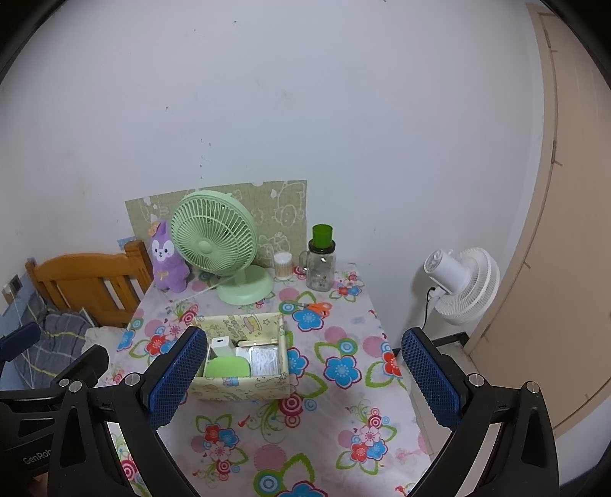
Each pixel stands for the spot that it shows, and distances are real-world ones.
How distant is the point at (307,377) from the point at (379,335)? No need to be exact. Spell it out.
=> twenty-one centimetres
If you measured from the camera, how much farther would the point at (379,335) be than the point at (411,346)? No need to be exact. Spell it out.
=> forty-four centimetres
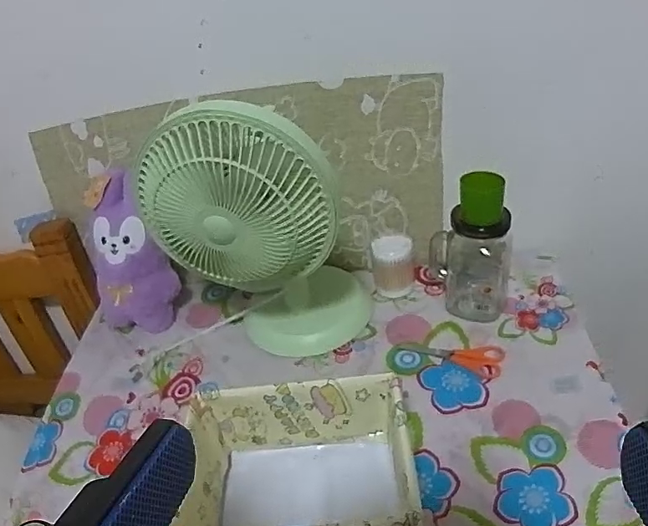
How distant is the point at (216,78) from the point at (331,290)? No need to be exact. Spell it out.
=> thirty-two centimetres
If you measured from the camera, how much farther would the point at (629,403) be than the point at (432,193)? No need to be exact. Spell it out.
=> twenty-five centimetres
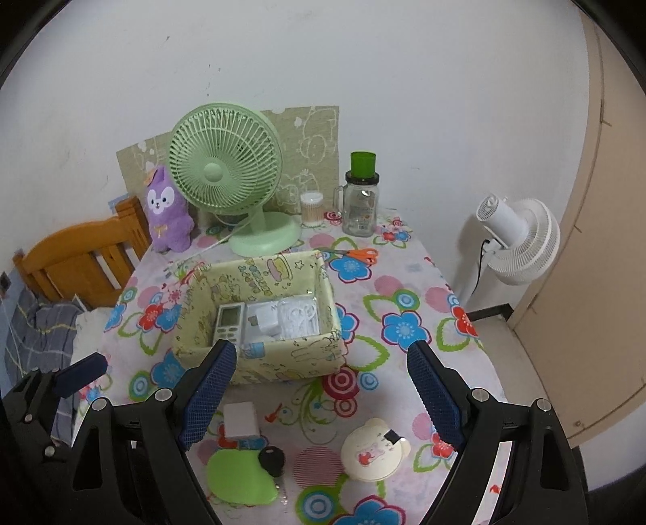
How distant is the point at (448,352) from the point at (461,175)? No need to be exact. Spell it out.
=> fifty-seven centimetres
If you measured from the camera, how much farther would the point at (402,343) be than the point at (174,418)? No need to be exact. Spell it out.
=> twenty-nine centimetres
